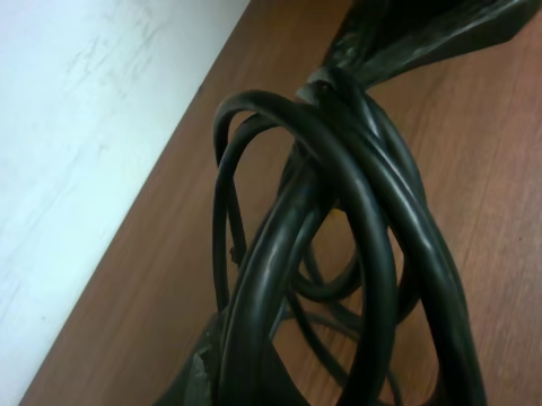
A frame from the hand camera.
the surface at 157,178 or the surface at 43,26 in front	surface at 43,26
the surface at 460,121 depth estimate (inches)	16.8
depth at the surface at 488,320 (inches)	12.8
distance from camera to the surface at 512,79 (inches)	16.7
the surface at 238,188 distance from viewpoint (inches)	20.5
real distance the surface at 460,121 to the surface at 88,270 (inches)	21.9
